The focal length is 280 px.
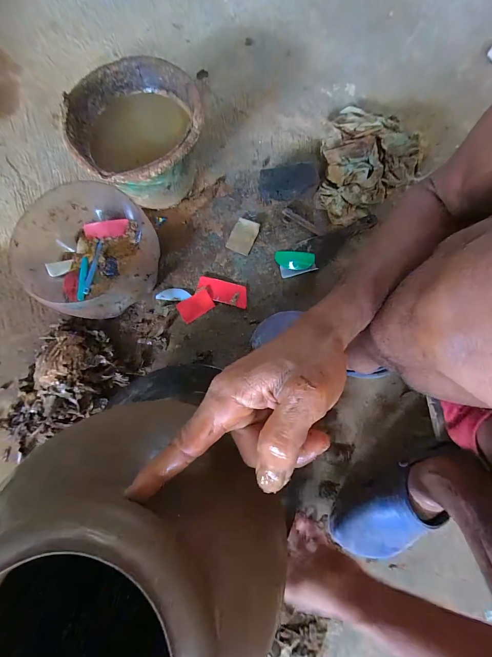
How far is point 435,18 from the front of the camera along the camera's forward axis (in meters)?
0.73

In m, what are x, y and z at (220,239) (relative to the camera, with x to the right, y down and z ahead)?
(-0.058, -0.198, 0.637)

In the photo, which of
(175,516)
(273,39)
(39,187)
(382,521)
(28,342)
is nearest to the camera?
(175,516)

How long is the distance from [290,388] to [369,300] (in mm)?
120

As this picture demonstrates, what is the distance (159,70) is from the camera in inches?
21.69

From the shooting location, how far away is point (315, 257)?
1.993ft

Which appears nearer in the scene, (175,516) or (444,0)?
(175,516)

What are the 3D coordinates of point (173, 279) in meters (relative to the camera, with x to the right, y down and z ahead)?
(-0.157, -0.105, 0.618)

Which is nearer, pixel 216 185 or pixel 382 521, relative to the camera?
pixel 382 521

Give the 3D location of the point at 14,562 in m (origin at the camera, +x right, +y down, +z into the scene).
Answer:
(-0.116, 0.116, 0.142)

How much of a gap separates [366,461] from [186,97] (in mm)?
774

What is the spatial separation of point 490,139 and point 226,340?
463mm

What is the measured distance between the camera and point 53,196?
544 mm

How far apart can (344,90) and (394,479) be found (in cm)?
88.3

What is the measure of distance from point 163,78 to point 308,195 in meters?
0.37

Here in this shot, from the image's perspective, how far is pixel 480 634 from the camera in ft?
0.93

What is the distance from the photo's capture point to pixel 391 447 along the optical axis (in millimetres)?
517

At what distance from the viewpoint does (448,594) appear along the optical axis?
48.1 cm

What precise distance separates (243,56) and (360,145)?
46.3 centimetres

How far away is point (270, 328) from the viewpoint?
0.54m

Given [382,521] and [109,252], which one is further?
[109,252]

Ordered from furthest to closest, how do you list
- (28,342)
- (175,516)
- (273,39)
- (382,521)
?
(273,39) → (28,342) → (382,521) → (175,516)

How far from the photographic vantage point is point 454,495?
1.116 feet
